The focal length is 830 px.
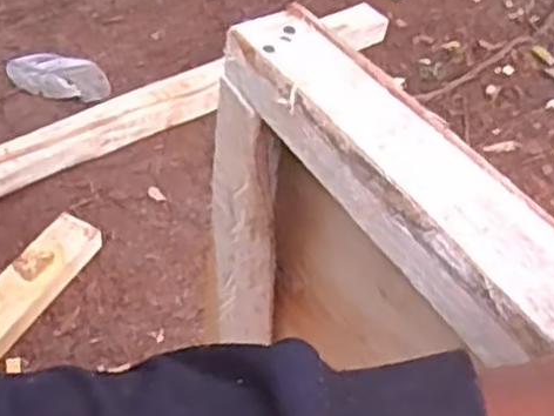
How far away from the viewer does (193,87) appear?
3.731 feet

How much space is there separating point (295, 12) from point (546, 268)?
208mm

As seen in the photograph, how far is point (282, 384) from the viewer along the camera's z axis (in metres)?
0.284

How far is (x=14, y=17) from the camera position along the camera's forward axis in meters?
1.272

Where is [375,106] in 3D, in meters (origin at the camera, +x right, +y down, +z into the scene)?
(0.050, -0.053, 0.432)

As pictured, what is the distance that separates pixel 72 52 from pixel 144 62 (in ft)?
0.373

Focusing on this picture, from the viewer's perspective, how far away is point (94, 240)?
0.982m

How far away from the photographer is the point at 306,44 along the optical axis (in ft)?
1.522

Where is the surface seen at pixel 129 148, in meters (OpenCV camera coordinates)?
(-0.200, -0.080, 1.110)

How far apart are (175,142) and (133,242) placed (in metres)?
0.174

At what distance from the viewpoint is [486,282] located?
360 mm

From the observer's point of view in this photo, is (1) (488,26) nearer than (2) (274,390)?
No

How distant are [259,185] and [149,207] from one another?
551 mm

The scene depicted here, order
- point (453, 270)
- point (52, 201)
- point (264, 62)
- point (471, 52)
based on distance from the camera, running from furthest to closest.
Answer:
point (471, 52) > point (52, 201) > point (264, 62) > point (453, 270)

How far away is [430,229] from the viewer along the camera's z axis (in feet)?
1.240

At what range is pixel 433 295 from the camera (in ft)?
1.265

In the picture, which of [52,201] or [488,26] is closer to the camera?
[52,201]

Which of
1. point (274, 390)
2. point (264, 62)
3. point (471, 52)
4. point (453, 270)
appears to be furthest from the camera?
point (471, 52)

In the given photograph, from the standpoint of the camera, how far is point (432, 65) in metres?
1.294

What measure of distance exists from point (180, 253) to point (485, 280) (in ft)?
2.211

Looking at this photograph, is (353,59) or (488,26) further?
(488,26)

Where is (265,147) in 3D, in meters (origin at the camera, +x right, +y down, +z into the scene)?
(-0.007, -0.037, 0.502)
